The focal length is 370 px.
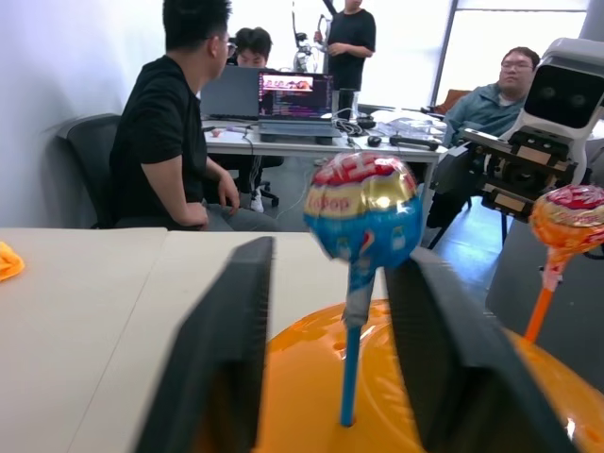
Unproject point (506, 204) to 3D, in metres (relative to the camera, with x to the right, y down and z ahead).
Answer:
(0.147, -0.017, 0.264)

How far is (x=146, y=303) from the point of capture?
1.672ft

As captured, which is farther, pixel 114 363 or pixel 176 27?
pixel 176 27

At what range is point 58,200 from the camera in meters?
0.925

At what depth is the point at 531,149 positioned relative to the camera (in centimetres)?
25.1

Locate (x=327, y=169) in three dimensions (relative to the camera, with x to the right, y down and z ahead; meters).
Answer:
(0.007, -0.015, 0.097)

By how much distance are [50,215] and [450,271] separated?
1045mm

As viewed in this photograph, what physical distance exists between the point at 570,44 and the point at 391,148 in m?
1.260

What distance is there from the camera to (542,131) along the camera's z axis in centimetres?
25.3

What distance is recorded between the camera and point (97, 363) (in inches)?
16.10

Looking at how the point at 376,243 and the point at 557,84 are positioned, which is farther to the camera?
the point at 557,84

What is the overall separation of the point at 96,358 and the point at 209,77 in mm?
784

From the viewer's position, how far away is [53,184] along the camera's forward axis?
91.0 cm

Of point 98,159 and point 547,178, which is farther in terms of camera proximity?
point 98,159

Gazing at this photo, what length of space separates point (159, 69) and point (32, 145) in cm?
34.5

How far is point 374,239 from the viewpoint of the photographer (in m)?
0.079

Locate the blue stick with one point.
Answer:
(349, 368)

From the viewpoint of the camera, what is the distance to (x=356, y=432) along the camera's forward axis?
100 mm
